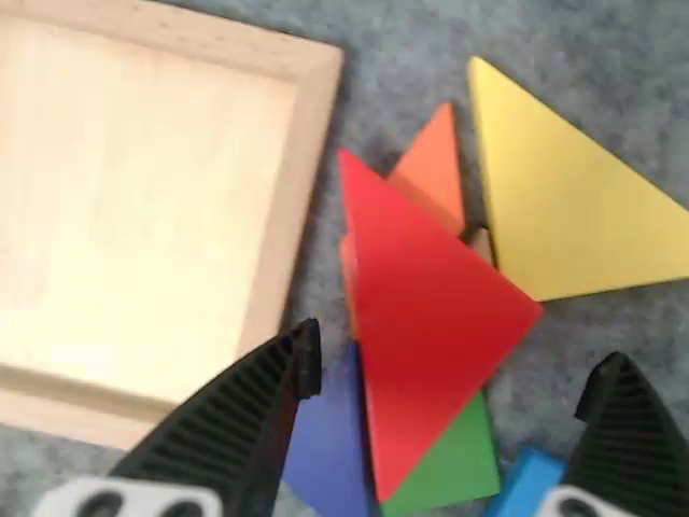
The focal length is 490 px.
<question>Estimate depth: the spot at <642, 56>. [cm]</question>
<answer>about 14.2 cm</answer>
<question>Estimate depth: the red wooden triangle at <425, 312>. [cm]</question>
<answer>about 12.8 cm</answer>
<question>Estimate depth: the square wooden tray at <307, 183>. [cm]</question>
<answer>about 13.9 cm</answer>
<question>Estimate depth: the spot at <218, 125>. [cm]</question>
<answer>about 14.6 cm</answer>
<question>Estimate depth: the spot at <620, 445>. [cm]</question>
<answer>about 8.5 cm</answer>
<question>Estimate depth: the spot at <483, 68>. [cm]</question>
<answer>about 13.5 cm</answer>
